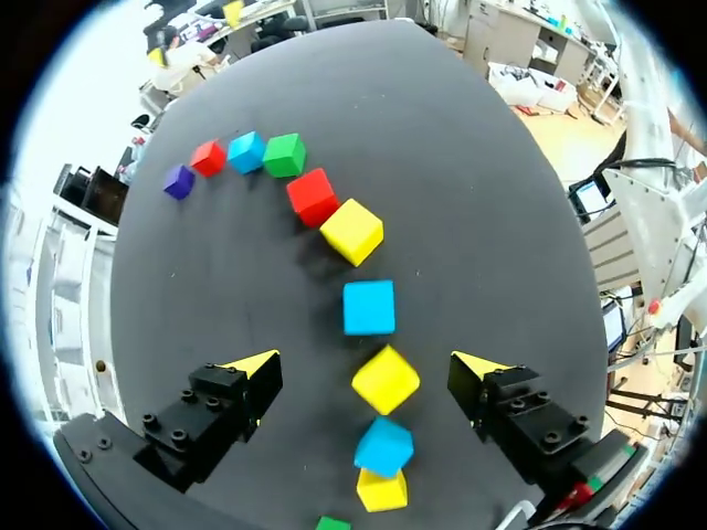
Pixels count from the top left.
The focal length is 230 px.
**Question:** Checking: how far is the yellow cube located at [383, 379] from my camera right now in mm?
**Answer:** About 128 mm

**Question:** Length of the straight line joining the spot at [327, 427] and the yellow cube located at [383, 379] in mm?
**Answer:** About 76 mm

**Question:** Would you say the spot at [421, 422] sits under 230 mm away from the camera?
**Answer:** Yes

